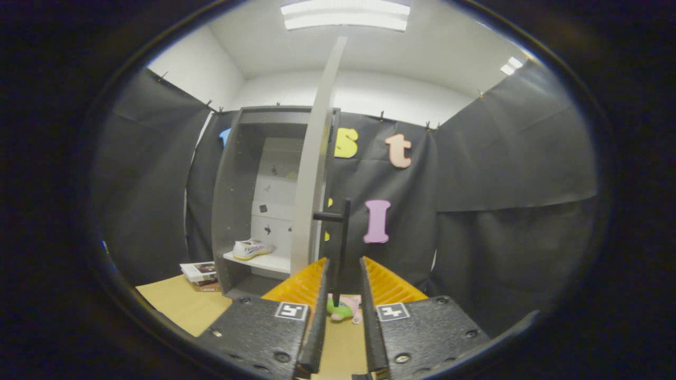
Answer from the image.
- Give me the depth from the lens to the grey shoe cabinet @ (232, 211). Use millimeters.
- 575 millimeters
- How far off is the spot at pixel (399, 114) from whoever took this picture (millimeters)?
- 1197 millimeters
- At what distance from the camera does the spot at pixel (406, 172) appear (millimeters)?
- 1042 millimeters
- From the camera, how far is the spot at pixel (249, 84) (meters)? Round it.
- 1.32 meters
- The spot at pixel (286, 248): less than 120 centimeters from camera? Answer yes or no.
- yes
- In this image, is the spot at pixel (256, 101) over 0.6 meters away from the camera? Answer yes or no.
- yes
